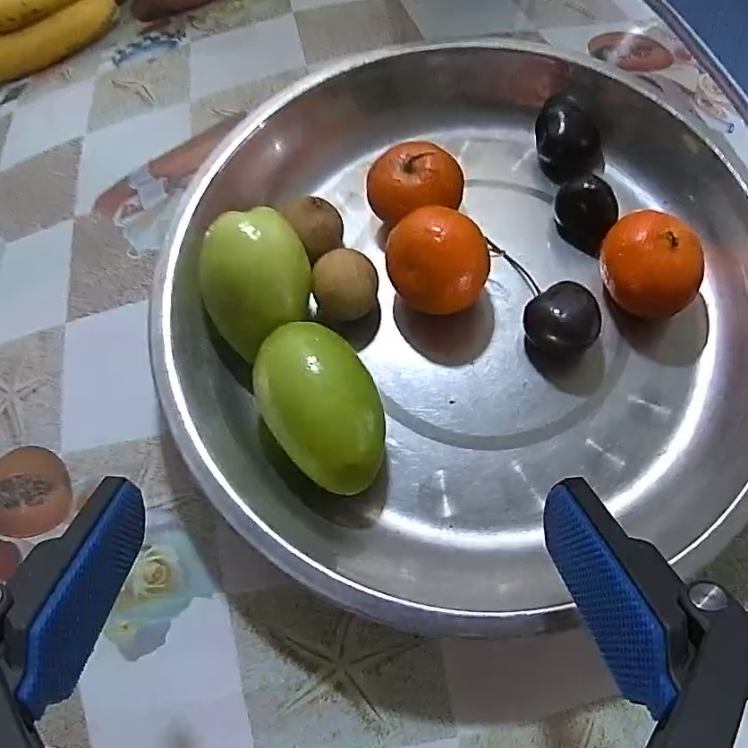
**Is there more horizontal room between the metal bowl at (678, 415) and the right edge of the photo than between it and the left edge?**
no

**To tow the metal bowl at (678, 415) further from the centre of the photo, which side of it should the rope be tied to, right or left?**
right

